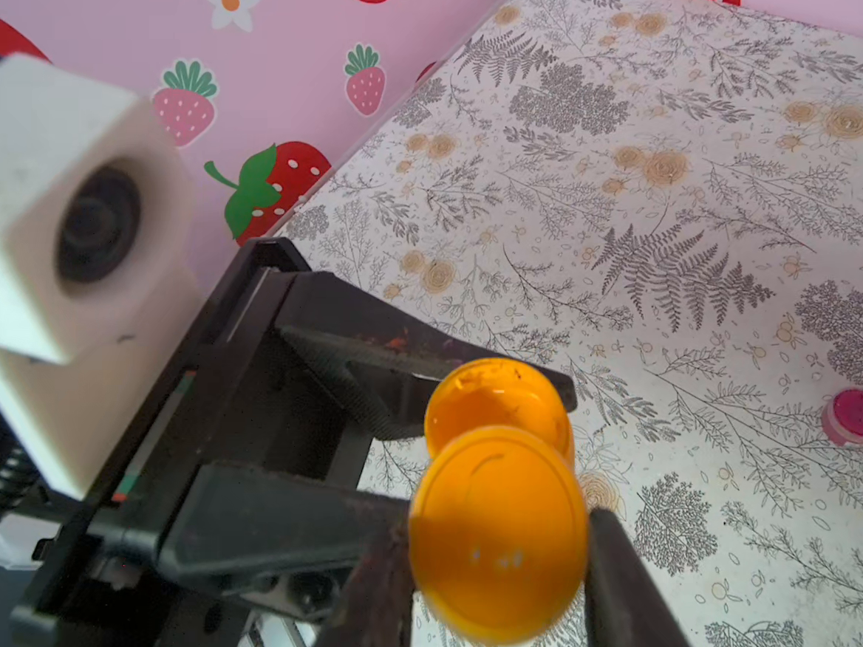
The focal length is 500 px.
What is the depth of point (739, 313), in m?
0.428
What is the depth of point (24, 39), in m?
0.461
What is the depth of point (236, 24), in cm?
57.5
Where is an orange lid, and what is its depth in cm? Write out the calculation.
Location: (496, 507)
Opposite edges: (409, 535), (587, 535)
Span in the image = 587 − 409 = 178 px
Actual span ≈ 3.0 cm
Distance from the camera = focal length × actual span / span in the image = 500 × 3.0 / 178 = 8.4 cm
